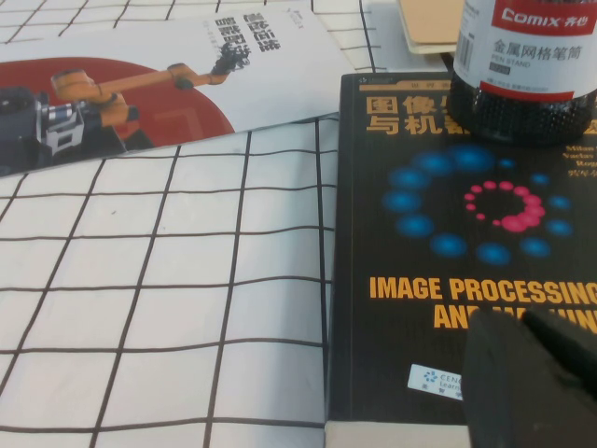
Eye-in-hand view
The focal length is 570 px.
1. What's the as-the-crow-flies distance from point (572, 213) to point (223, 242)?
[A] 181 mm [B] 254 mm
A
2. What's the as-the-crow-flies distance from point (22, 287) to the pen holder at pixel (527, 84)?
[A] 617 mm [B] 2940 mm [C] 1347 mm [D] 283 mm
D
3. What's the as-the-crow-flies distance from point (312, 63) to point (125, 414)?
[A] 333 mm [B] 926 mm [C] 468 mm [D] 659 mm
A
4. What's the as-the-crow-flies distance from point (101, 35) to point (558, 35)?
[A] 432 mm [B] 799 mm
A
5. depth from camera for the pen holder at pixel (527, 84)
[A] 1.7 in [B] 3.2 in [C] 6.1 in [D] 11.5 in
D
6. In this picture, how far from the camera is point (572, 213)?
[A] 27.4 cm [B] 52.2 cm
A
